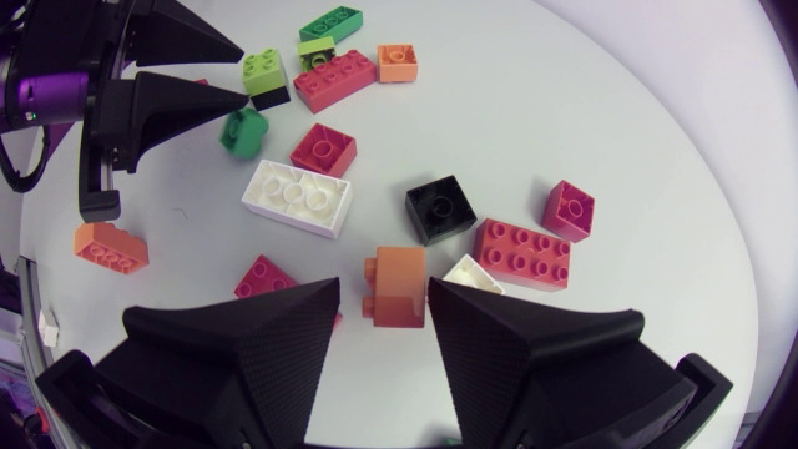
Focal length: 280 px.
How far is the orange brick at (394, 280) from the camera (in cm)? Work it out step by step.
Real span ≈ 3.8 cm
Opposite edges: (394, 247), (394, 326)
Span in pixels = 326 - 247 = 79 px
Distance = focal length * real span / span in pixels = 280 * 3.8 / 79 = 13.5 cm
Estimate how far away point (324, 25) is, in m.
0.236
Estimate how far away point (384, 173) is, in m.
0.194
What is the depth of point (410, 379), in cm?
14.3
